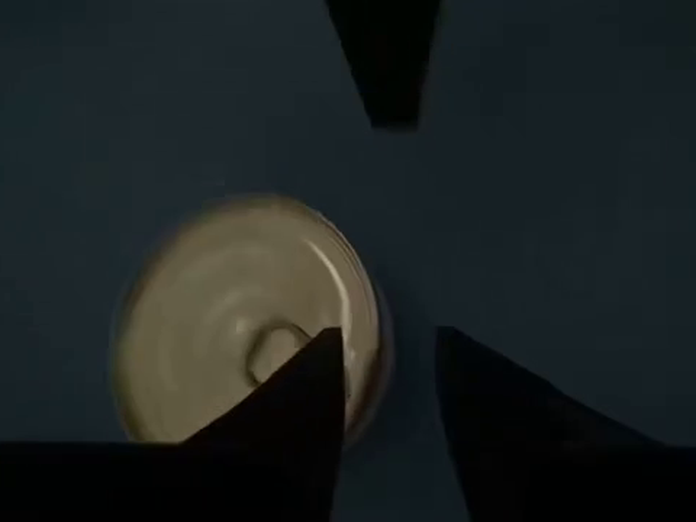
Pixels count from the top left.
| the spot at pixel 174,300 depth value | 14.9 cm |
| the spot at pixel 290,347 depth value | 13.7 cm |
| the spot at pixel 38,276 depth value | 23.9 cm |
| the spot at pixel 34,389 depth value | 21.8 cm |
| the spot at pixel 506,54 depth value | 18.7 cm |
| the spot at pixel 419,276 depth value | 17.2 cm |
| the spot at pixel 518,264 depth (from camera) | 16.2 cm |
